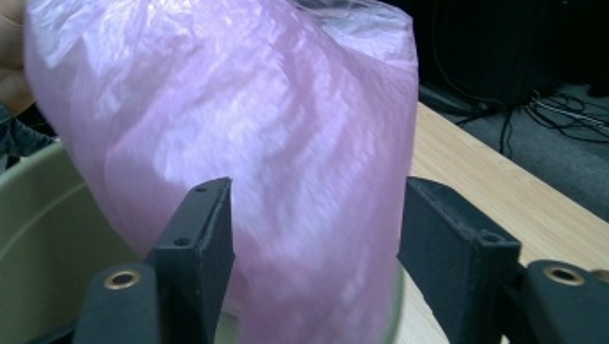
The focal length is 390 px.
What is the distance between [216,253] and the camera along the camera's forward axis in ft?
0.254

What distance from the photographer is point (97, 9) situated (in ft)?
0.483

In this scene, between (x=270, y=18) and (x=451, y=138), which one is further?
(x=451, y=138)

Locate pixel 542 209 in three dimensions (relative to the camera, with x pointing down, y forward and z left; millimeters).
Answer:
(45, 473, -286)

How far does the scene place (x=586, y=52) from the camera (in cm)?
188.7

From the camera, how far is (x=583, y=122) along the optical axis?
5.842 ft

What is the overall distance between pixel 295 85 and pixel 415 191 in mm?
57

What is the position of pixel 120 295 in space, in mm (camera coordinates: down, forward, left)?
(20, 59, 29)

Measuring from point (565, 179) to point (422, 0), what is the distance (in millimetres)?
880

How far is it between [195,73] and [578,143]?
1958 mm

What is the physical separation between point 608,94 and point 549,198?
1.929 meters

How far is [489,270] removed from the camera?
0.070m

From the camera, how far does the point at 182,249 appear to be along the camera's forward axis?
67mm

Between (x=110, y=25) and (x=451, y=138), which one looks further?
(x=451, y=138)

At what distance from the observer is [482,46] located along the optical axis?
5.197 feet

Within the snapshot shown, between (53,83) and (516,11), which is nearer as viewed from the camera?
(53,83)

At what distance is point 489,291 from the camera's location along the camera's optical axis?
72 millimetres
